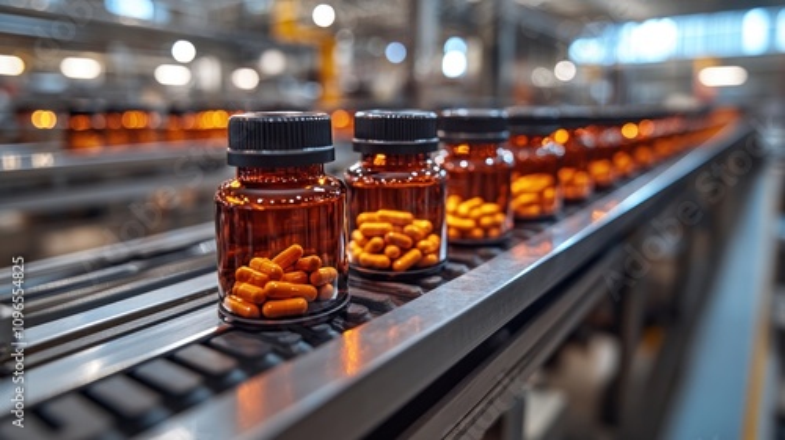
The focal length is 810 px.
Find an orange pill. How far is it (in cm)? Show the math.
Location: (289, 291)
Edge pixels: (264, 288), (314, 293)
Span in the image = sqrt((314 - 264)**2 + (293 - 288)**2) = 50 px
Actual span ~ 2.1 cm
Distance = focal length * actual span / span in the image = 810 * 2.1 / 50 = 34.0 cm
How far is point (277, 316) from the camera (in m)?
0.34
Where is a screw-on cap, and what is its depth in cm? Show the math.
Location: (280, 139)
Edge pixels: (230, 140), (332, 137)
Span in the image = sqrt((332 - 230)**2 + (140 - 137)**2) = 102 px
Actual span ~ 4.2 cm
Distance = focal length * actual span / span in the image = 810 * 4.2 / 102 = 33.4 cm
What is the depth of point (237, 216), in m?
0.35
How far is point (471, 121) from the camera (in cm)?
47.2
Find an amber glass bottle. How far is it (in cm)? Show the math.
Location: (281, 222)
Edge pixels: (280, 322), (281, 112)
Span in the image = sqrt((281 - 280)**2 + (322 - 112)**2) = 210 px
Actual span ~ 9.0 cm
Distance = focal length * actual span / span in the image = 810 * 9.0 / 210 = 34.7 cm
